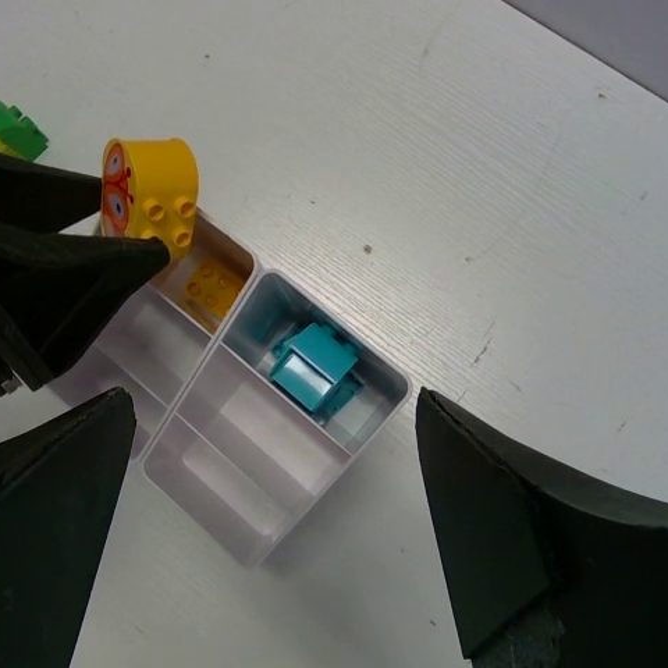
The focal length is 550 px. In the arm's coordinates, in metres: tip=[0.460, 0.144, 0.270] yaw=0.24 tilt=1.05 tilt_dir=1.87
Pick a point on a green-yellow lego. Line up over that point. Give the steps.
Green-yellow lego: at (16, 131)
Going straight down, the gripper lands at: (315, 417)
Error right in the image ≈ -0.237 m
Error up in the image ≈ 0.218 m
Image right, in the arm's axes = (cos(yaw), sin(yaw)) = (cos(0.24), sin(0.24)) = (0.971, 0.238)
Image up, in the arm's axes = (-sin(yaw), cos(yaw)) = (-0.238, 0.971)
Move = error right · image right + error up · image up = -0.237 · (0.971, 0.238) + 0.218 · (-0.238, 0.971) = (-0.282, 0.155) m
Goal = tip + move = (0.460, 0.144) + (-0.282, 0.155) = (0.178, 0.299) m
Distance to move = √((-0.282)² + 0.155²) = 0.322 m
Lined up before moving (within 0.02 m)? 0.322 ≥ 0.02, so no
